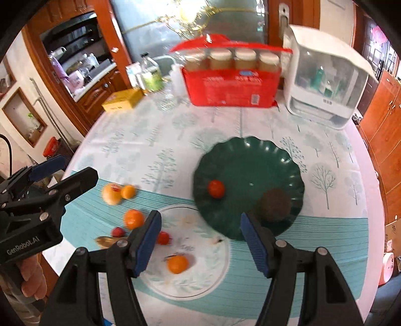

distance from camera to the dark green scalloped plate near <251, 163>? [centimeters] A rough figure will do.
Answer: about 34 centimeters
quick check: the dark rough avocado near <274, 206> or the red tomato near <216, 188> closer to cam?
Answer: the dark rough avocado
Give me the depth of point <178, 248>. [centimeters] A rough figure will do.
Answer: about 28 centimeters
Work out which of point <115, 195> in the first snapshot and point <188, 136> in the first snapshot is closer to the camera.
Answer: point <115, 195> in the first snapshot
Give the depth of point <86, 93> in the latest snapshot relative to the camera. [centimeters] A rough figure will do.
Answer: about 100 centimeters
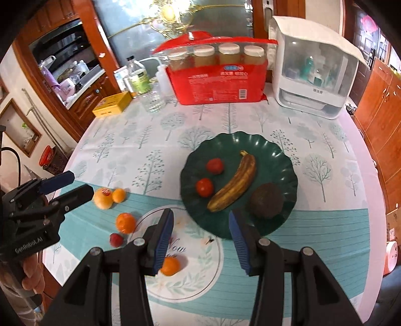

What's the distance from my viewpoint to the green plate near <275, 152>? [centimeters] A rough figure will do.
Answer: about 31 centimeters
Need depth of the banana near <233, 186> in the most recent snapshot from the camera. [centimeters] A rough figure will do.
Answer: about 27 centimeters
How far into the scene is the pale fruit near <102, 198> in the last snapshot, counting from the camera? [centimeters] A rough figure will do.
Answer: about 30 centimeters
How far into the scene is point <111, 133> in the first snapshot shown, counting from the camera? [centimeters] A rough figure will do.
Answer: about 50 centimeters
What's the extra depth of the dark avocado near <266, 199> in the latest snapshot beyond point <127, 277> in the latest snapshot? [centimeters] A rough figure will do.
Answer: about 18 centimeters
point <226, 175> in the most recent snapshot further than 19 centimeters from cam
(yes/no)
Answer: yes
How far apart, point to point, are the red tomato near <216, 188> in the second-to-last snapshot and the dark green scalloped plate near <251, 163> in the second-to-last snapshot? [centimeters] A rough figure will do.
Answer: about 11 centimeters
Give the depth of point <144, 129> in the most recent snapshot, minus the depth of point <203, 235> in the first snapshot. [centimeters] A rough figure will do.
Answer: 17 centimeters
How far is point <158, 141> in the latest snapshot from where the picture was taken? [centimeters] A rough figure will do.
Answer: about 42 centimeters
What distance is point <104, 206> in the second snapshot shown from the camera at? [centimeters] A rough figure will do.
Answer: about 31 centimeters
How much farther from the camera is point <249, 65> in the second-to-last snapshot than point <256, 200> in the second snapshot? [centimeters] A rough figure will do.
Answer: 8 centimeters
